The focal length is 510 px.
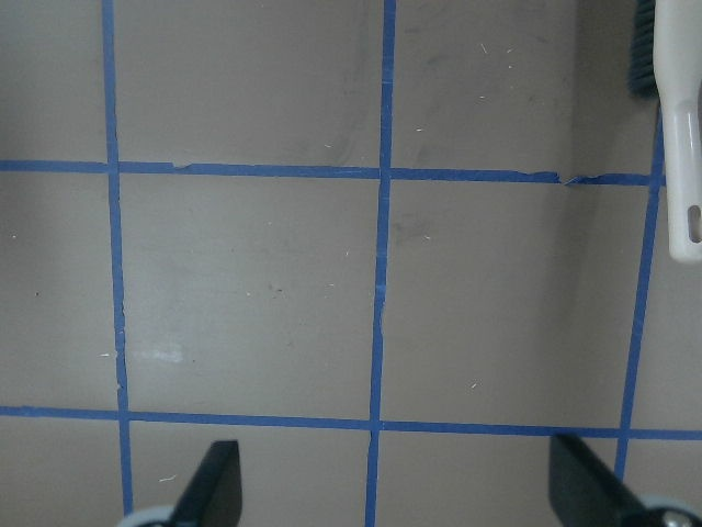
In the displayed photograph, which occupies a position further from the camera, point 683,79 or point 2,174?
point 2,174

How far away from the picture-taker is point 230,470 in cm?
13.5

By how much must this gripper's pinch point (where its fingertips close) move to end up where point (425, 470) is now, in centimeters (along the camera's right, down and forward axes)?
(5.9, 14.2, 33.6)

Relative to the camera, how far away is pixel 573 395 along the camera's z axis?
1.572 feet

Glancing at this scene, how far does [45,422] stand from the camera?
1.640ft

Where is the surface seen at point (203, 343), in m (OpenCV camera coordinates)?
(-0.141, 0.074, 0.481)

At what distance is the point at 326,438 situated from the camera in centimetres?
49.4

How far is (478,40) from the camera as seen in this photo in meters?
0.430

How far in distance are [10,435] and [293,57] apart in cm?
45.7

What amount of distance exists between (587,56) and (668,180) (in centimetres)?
13.0

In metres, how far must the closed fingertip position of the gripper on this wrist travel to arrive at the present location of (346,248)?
0.311

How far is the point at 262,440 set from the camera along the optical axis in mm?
496

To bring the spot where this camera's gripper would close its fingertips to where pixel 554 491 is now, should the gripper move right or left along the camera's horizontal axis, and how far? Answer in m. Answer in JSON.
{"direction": "right", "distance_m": 0.045}

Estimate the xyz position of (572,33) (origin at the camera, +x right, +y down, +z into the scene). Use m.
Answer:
(0.185, -0.195, 0.426)

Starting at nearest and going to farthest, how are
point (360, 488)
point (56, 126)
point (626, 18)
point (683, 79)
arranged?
point (683, 79)
point (626, 18)
point (56, 126)
point (360, 488)

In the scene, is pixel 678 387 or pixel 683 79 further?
pixel 678 387

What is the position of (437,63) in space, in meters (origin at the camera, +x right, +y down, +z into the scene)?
(0.072, -0.172, 0.434)

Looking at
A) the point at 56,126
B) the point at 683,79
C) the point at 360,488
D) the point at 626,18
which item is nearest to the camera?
the point at 683,79

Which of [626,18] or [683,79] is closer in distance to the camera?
[683,79]

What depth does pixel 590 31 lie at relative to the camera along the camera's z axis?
426 mm

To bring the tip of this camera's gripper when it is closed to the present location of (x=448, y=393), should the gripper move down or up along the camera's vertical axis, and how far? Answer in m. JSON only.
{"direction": "down", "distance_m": 0.064}

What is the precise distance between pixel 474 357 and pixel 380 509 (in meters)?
0.181

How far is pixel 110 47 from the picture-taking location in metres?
0.439

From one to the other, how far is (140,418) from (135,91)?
0.306 metres

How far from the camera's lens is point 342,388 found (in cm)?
48.5

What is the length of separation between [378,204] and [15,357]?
0.379 m

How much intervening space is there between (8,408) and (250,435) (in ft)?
0.792
